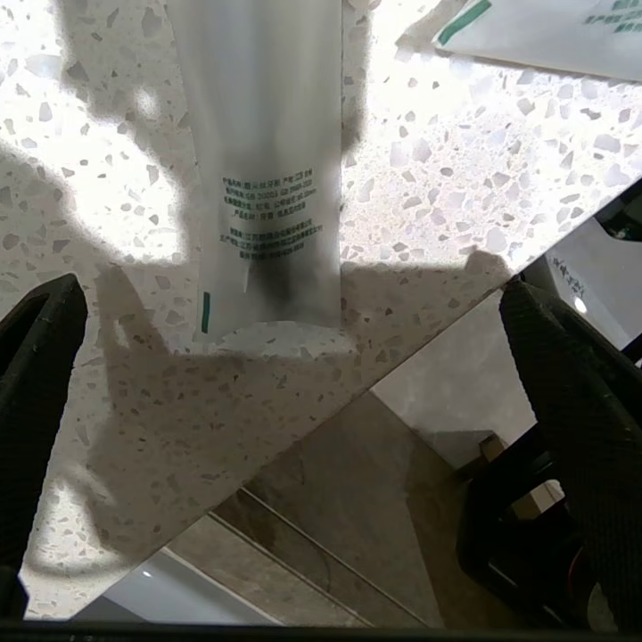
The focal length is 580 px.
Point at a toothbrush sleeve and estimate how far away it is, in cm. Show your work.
Pixel: (265, 179)
Edge pixels: (199, 173), (341, 173)
Span in the image = 341 - 199 = 142 px
Real span ≈ 3.1 cm
Depth = focal length · real span / span in the image = 580 · 3.1 / 142 = 12.7 cm
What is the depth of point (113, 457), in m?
0.174
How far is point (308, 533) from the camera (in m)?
0.649
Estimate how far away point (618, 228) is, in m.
0.778
